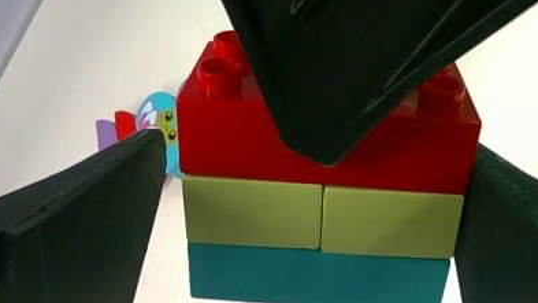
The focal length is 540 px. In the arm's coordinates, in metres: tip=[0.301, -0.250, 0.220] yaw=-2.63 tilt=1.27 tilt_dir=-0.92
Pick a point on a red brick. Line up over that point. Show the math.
Red brick: at (323, 173)
Spot straight below the gripper: (297, 143)
Offset right in the picture ~ 0.019 m
Offset up in the picture ~ -0.014 m
Picture right, in the arm's axes = (cos(yaw), sin(yaw)) = (cos(-2.63), sin(-2.63)) = (-0.872, -0.490)
Picture up, in the arm's axes = (-sin(yaw), cos(yaw)) = (0.490, -0.872)
Move = offset right * picture right + offset up * picture up = 0.019 * (-0.872, -0.490) + (-0.014) * (0.490, -0.872) = (-0.023, 0.003) m
New position = tip + move = (0.301, -0.250) + (-0.023, 0.003) = (0.278, -0.247) m
Distance to move = sqrt((-0.023)**2 + 0.003**2) = 0.023 m
Lined up before moving (within 0.02 m)? 0.023 >= 0.02, so no
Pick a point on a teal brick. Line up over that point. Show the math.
Teal brick: at (318, 279)
Spot straight below the gripper: (297, 143)
Offset right in the picture ~ 0.009 m
Offset up in the picture ~ -0.035 m
Picture right, in the arm's axes = (cos(yaw), sin(yaw)) = (cos(-2.63), sin(-2.63)) = (-0.872, -0.490)
Picture up, in the arm's axes = (-sin(yaw), cos(yaw)) = (0.490, -0.872)
Move = offset right * picture right + offset up * picture up = 0.009 * (-0.872, -0.490) + (-0.035) * (0.490, -0.872) = (-0.025, 0.026) m
New position = tip + move = (0.301, -0.250) + (-0.025, 0.026) = (0.276, -0.224) m
Distance to move = sqrt((-0.025)**2 + 0.026**2) = 0.036 m
Lined up before moving (within 0.02 m)? 0.036 >= 0.02, so no
